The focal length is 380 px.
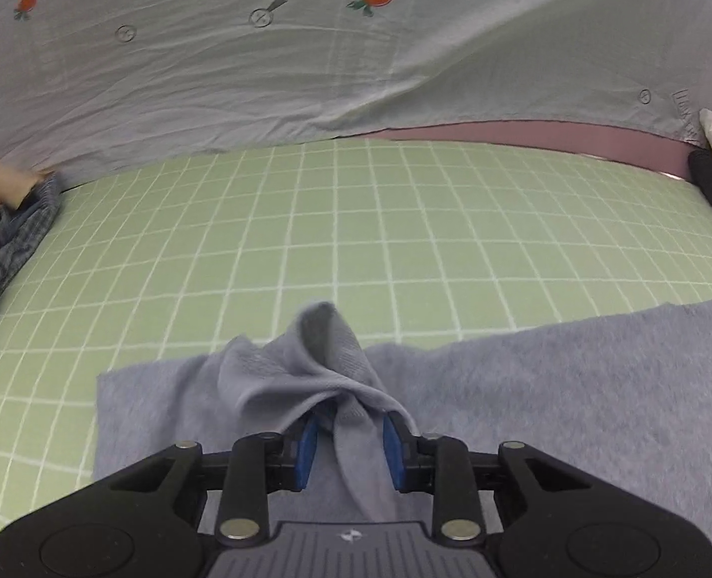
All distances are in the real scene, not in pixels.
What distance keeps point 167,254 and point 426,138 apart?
349 millimetres

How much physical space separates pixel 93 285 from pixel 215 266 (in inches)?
5.09

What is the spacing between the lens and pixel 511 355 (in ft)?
0.676

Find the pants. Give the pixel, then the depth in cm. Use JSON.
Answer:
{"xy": [576, 393], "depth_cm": 18.9}

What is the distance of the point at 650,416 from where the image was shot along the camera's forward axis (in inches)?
6.74

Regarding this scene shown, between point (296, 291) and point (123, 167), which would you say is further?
point (123, 167)

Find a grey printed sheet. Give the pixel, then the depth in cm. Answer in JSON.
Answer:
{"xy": [300, 67], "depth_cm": 41.4}

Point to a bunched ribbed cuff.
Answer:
(310, 373)

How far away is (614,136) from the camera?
18.08 inches

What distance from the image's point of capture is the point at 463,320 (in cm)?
24.2

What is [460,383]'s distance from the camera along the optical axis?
191 millimetres

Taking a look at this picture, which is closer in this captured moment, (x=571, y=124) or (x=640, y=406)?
(x=640, y=406)

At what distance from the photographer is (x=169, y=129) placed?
1.485 ft

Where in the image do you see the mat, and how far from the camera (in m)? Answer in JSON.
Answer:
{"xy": [350, 218], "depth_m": 0.331}

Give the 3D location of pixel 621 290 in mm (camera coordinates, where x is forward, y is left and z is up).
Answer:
(262, -227, 6)

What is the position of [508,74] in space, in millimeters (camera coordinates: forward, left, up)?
(422, -206, 299)

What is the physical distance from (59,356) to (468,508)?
309 millimetres

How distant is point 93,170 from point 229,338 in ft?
1.502

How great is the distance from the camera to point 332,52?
15.75 inches

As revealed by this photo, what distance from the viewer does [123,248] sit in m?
0.323
